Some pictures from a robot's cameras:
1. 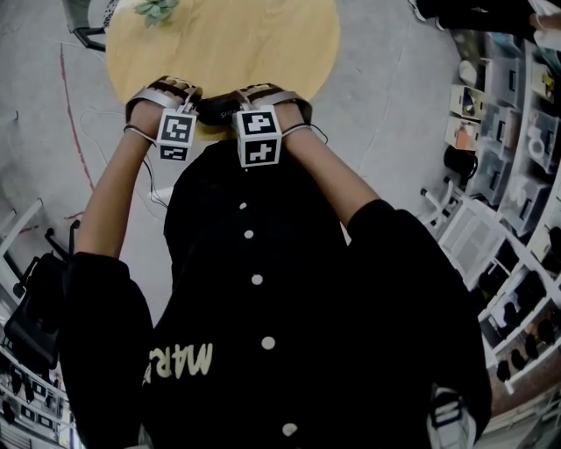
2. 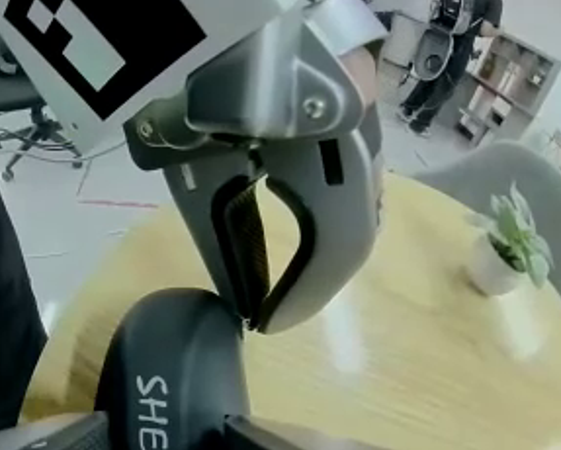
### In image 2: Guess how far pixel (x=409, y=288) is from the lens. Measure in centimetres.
Roughly 28.0 cm.

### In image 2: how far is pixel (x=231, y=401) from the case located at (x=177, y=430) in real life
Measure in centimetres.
I'd say 2.6 cm.

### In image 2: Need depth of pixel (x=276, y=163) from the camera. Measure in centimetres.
Close to 12.7 cm.

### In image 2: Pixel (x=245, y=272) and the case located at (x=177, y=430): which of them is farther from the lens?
Pixel (x=245, y=272) is the more distant one.

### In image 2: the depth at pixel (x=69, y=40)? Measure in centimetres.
Estimated at 9.1 cm.

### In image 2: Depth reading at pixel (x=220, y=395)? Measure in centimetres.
Roughly 10.5 cm from the viewpoint.

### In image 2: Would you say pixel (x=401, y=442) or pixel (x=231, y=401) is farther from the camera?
Pixel (x=401, y=442) is deeper.

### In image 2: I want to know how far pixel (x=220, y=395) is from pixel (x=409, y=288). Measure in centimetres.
Close to 22.5 cm.

